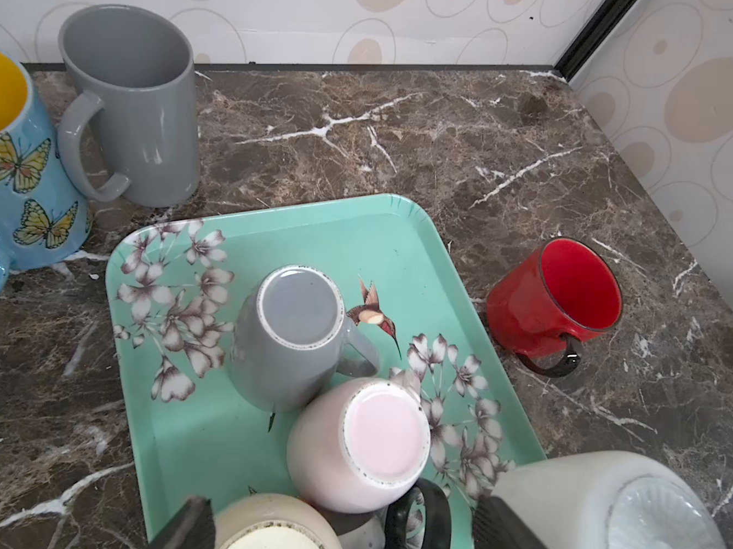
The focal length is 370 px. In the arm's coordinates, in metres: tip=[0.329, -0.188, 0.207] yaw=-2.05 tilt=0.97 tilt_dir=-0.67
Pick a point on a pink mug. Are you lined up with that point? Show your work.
Pink mug: at (358, 443)
Spot straight below the gripper: (289, 514)
Gap right in the picture: about 0.032 m
Gap up in the picture: about 0.031 m
Picture right, in the arm's axes = (cos(yaw), sin(yaw)) = (cos(-2.05), sin(-2.05)) = (-0.461, -0.887)
Picture up, in the arm's axes = (-sin(yaw), cos(yaw)) = (0.887, -0.461)
Move = gap right * picture right + gap up * picture up = 0.032 * (-0.461, -0.887) + 0.031 * (0.887, -0.461) = (0.013, -0.043) m
Target = tip + move = (0.329, -0.188) + (0.013, -0.043) = (0.342, -0.231) m
Distance to move = sqrt(0.013^2 + (-0.043)^2) = 0.045 m
Lined up (within 0.02 m)? 0.045 >= 0.02, so no
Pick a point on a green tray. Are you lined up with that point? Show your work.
Green tray: at (208, 450)
Spot straight below the gripper: (289, 514)
Gap right in the picture: about -0.048 m
Gap up in the picture: about 0.038 m
Picture right, in the arm's axes = (cos(yaw), sin(yaw)) = (cos(-2.05), sin(-2.05)) = (-0.461, -0.887)
Picture up, in the arm's axes = (-sin(yaw), cos(yaw)) = (0.887, -0.461)
Move = gap right * picture right + gap up * picture up = -0.048 * (-0.461, -0.887) + 0.038 * (0.887, -0.461) = (0.056, 0.025) m
Target = tip + move = (0.329, -0.188) + (0.056, 0.025) = (0.385, -0.163) m
Distance to move = sqrt(0.056^2 + 0.025^2) = 0.061 m
Lined up (within 0.02 m)? 0.061 >= 0.02, so no
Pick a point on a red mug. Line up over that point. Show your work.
Red mug: at (555, 304)
Spot straight below the gripper: (289, 514)
Gap right in the picture: about 0.211 m
Gap up in the picture: about 0.145 m
Picture right, in the arm's axes = (cos(yaw), sin(yaw)) = (cos(-2.05), sin(-2.05)) = (-0.461, -0.887)
Picture up, in the arm's axes = (-sin(yaw), cos(yaw)) = (0.887, -0.461)
Move = gap right * picture right + gap up * picture up = 0.211 * (-0.461, -0.887) + 0.145 * (0.887, -0.461) = (0.031, -0.254) m
Target = tip + move = (0.329, -0.188) + (0.031, -0.254) = (0.360, -0.442) m
Distance to move = sqrt(0.031^2 + (-0.254)^2) = 0.256 m
Lined up before moving (within 0.02 m)? 0.256 >= 0.02, so no
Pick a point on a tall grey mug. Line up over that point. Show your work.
Tall grey mug: at (124, 48)
Spot straight below the gripper: (289, 514)
Gap right in the picture: about -0.143 m
Gap up in the picture: about 0.283 m
Picture right, in the arm's axes = (cos(yaw), sin(yaw)) = (cos(-2.05), sin(-2.05)) = (-0.461, -0.887)
Picture up, in the arm's axes = (-sin(yaw), cos(yaw)) = (0.887, -0.461)
Move = gap right * picture right + gap up * picture up = -0.143 * (-0.461, -0.887) + 0.283 * (0.887, -0.461) = (0.317, -0.004) m
Target = tip + move = (0.329, -0.188) + (0.317, -0.004) = (0.646, -0.192) m
Distance to move = sqrt(0.317^2 + (-0.004)^2) = 0.317 m
Lined up before moving (within 0.02 m)? 0.317 >= 0.02, so no
